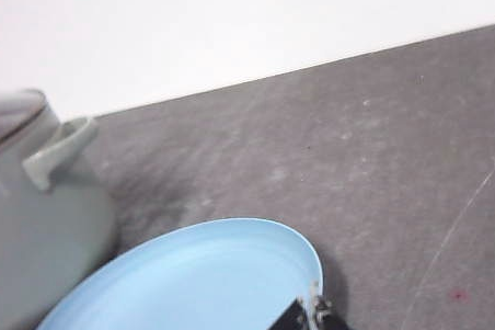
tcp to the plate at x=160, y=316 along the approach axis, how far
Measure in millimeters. 177 millimeters
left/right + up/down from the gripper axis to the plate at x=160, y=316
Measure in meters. 0.102 meters left and 0.116 meters down
